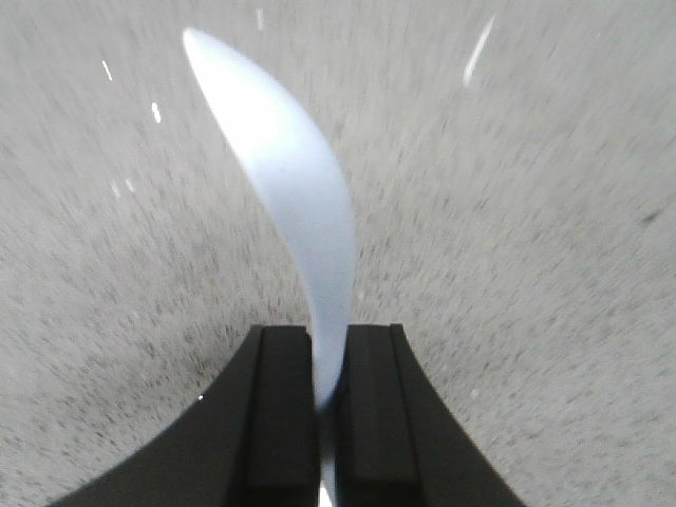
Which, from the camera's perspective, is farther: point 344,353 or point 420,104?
point 420,104

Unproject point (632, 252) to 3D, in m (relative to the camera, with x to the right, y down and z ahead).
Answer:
(0.185, 0.013, 0.316)

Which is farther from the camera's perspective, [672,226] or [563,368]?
[672,226]

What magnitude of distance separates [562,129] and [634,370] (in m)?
0.153

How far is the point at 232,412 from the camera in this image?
81mm

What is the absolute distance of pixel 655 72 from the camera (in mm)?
359

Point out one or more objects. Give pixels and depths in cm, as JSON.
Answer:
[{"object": "spoon", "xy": [290, 190], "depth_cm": 9.9}]

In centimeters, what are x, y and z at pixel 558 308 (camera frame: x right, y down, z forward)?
(13.4, 4.4, 30.3)

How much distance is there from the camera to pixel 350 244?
4.14 inches

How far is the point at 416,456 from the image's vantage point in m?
0.075

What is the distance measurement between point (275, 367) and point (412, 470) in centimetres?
3.4

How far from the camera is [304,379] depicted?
0.308 feet

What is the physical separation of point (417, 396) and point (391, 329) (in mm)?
21

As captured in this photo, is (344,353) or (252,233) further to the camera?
(252,233)

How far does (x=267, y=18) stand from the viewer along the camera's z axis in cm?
35.5

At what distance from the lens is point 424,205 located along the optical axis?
320mm

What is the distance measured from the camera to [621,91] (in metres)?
0.353

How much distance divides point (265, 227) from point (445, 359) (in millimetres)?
127
